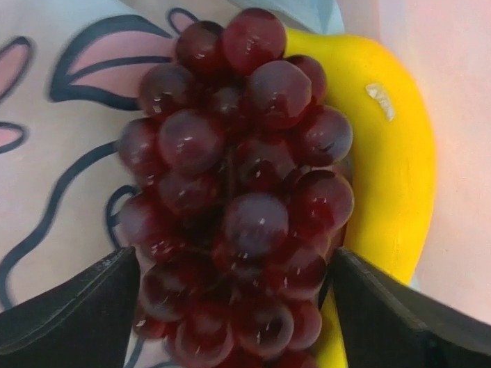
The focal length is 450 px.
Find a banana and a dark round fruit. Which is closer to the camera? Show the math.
Banana: pixel (372, 89), depth ≈ 16.9 cm
Dark round fruit: pixel (168, 85), depth ≈ 13.8 cm
Comparison: 13.8 < 16.9
Answer: dark round fruit
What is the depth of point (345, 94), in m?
0.17
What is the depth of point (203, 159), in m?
0.13
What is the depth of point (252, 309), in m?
0.14
